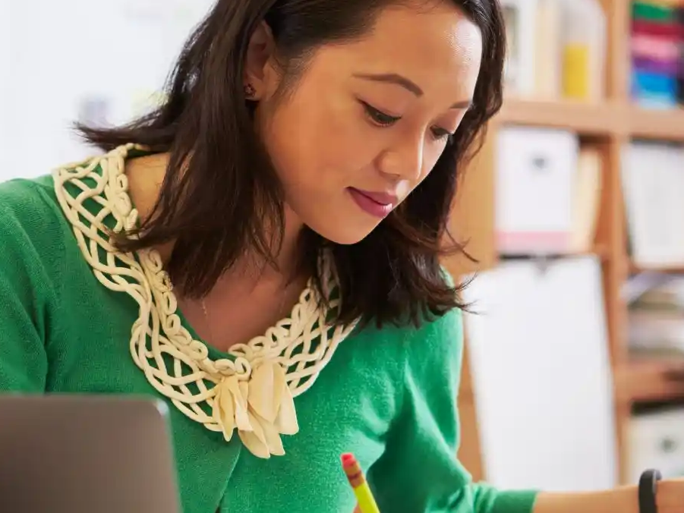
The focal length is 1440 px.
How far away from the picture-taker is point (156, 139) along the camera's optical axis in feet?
4.71

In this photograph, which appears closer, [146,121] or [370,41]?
[370,41]

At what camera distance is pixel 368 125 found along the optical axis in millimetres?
1232

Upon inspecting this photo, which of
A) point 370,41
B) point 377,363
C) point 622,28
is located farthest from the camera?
point 622,28

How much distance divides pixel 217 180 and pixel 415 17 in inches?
9.2

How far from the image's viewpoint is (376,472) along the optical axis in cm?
151

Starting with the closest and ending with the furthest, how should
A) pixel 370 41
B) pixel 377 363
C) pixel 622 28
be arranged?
pixel 370 41, pixel 377 363, pixel 622 28

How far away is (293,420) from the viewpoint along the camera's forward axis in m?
1.28

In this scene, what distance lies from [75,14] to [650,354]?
1561 millimetres

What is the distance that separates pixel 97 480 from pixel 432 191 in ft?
2.87

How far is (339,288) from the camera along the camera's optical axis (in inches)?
57.1

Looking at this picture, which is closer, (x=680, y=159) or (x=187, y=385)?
(x=187, y=385)

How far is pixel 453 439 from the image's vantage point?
155 cm

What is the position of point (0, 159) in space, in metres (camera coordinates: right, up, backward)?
(-0.61, 0.17, -2.58)

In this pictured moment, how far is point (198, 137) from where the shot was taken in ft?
4.39

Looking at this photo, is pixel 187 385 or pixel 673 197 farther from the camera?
pixel 673 197

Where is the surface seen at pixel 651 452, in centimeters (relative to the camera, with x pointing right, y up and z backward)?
(72, -45, -335)

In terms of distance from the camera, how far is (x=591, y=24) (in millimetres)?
3205

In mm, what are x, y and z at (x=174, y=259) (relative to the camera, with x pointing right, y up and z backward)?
(-156, -2, -1343)

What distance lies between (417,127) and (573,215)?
210 cm

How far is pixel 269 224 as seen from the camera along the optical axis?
1.38 meters

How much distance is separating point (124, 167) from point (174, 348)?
8.5 inches

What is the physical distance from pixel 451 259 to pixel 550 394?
410 mm
